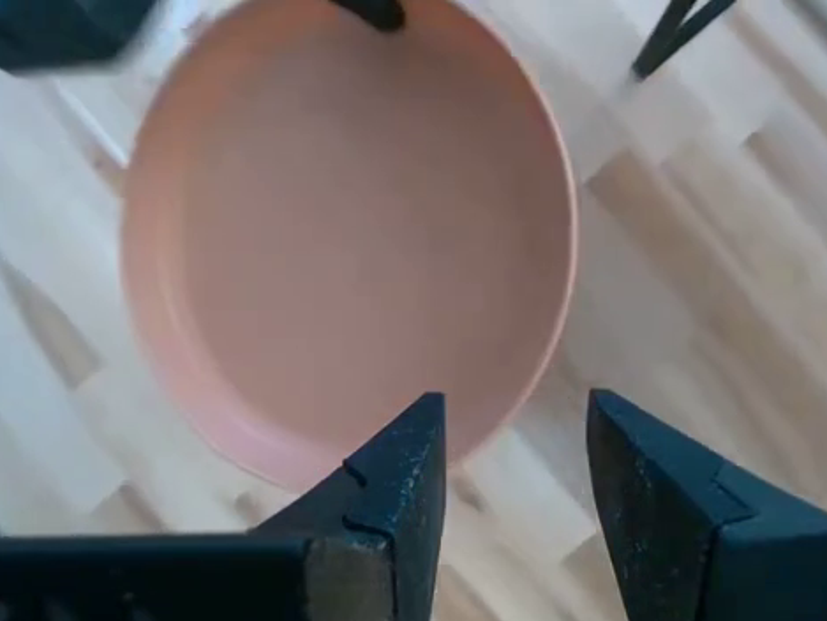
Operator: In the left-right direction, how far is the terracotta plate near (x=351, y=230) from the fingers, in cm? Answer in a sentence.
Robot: Seen from the wrist camera, the terracotta plate near (x=351, y=230) is offset from the fingertips by 6 centimetres left.
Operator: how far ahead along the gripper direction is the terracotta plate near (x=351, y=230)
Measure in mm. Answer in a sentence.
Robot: The approach depth from the fingertips to the terracotta plate near (x=351, y=230) is about 128 millimetres.
